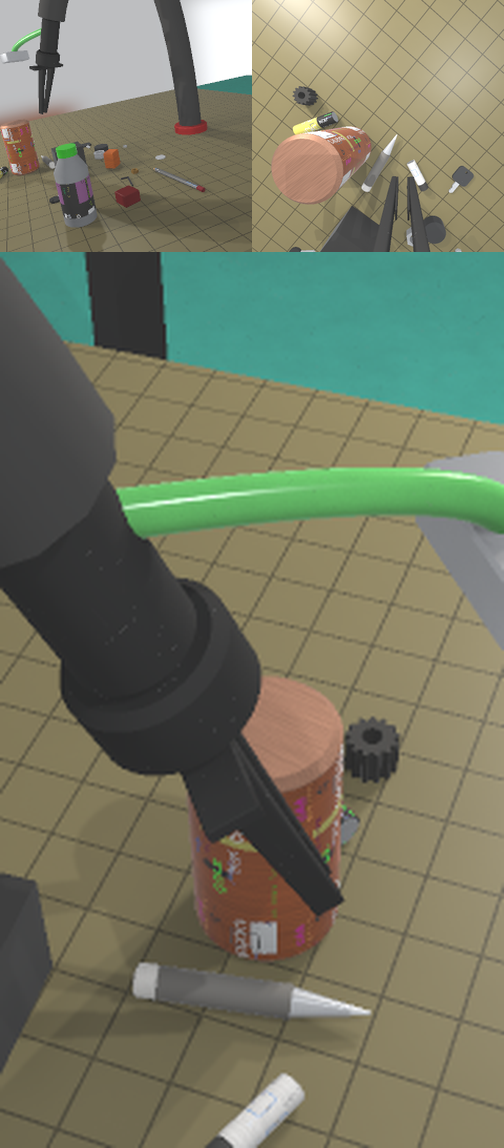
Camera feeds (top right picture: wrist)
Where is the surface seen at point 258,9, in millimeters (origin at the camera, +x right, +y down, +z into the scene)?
(-178, -178, 289)

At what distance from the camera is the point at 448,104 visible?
0.239 meters

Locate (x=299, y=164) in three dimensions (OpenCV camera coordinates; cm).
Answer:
(-6.6, 3.4, 15.3)

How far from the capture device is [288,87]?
0.287m

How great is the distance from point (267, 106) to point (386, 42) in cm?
21.7

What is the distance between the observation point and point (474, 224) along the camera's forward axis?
0.239 metres

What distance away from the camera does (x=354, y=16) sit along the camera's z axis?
0.854ft

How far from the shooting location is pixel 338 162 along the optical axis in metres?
0.148

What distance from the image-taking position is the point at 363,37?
25.9 cm

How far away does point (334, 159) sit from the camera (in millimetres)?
147

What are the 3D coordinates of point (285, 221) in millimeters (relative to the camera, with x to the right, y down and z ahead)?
(-155, 166, 302)

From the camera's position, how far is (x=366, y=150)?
0.230m

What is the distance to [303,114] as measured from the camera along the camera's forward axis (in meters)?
0.285
